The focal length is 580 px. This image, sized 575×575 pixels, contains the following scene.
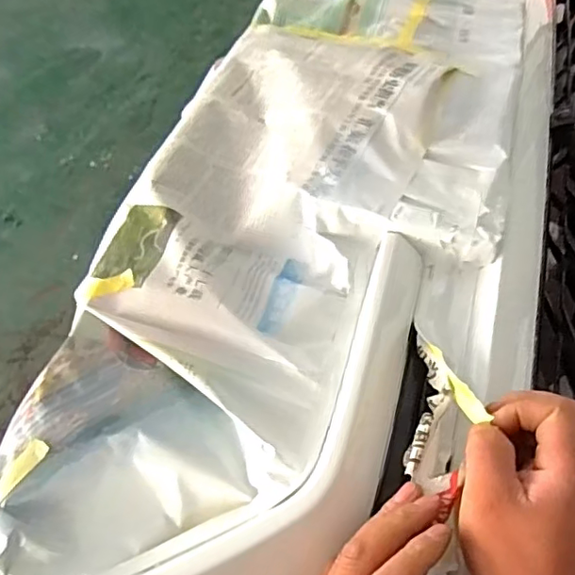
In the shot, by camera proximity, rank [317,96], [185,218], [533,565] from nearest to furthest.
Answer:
[533,565] < [185,218] < [317,96]

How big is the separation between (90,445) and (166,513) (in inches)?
2.74

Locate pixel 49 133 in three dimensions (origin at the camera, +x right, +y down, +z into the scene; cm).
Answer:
(-90.2, -57.4, 242.2)

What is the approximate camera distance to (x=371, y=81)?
21.79 inches

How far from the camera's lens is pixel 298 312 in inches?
17.47

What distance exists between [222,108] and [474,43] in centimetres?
27.5

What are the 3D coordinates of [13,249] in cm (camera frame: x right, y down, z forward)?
(-90.1, -11.3, 205.0)

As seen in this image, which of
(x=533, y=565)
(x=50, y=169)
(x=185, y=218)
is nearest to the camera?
(x=533, y=565)

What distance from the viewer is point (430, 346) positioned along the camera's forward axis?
417 millimetres

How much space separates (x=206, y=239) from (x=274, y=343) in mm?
114

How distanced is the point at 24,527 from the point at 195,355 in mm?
158

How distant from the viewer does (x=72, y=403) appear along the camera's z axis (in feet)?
1.360

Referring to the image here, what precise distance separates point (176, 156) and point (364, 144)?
166 millimetres

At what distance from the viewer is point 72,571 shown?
38.6 centimetres

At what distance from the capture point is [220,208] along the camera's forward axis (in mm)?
525

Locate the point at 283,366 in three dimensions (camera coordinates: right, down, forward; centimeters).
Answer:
(-0.3, 5.8, 41.7)

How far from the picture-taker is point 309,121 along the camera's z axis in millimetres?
529

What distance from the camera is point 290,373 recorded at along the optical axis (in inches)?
16.28

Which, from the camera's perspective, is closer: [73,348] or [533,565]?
[533,565]

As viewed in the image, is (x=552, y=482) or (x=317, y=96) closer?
(x=552, y=482)

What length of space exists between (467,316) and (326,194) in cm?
14.9

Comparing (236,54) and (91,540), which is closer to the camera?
(91,540)

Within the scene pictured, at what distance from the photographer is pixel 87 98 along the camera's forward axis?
97.07 inches
